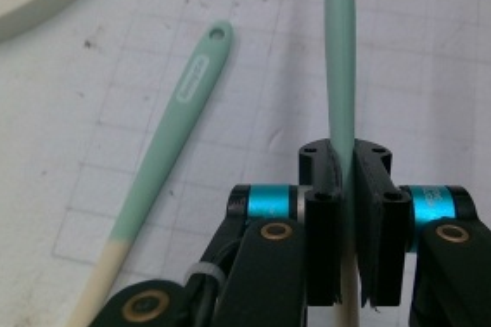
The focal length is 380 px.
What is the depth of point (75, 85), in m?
0.175
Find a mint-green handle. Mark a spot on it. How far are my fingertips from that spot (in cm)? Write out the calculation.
Where the fingertips would meet: pixel (338, 174), depth: about 11.2 cm
Mint-green handle: pixel (206, 63), depth: about 16.8 cm
Forward = object depth - fingertip depth = 16.8 - 11.2 = 5.6 cm
Right of the fingertips: about -5.4 cm
Down from the fingertips: about -4.6 cm
Total distance = sqrt(forward^2 + right^2 + down^2) = sqrt(5.6^2 + (-5.4)^2 + (-4.6)^2) = 9.0 cm
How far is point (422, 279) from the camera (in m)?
0.071
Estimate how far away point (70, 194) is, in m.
0.160
